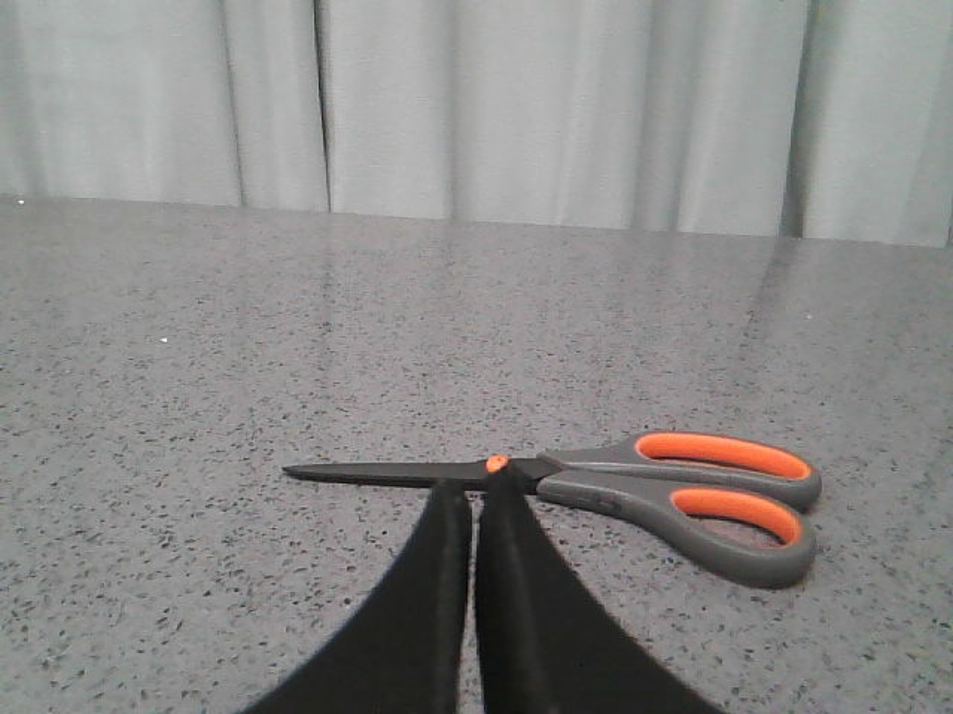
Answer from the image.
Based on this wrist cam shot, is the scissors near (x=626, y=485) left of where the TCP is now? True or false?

false

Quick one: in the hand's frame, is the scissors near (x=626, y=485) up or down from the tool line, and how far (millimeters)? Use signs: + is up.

-78

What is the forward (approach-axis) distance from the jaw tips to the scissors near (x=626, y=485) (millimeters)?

136

